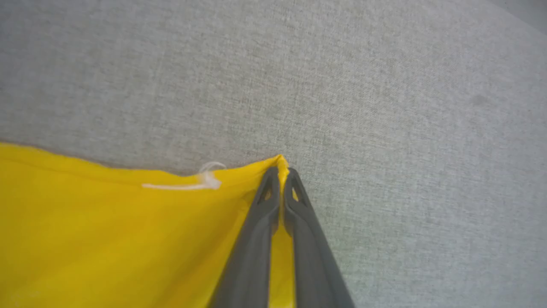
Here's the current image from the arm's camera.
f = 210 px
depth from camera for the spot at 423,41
122mm.
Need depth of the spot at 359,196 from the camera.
107mm.
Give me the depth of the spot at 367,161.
109mm.
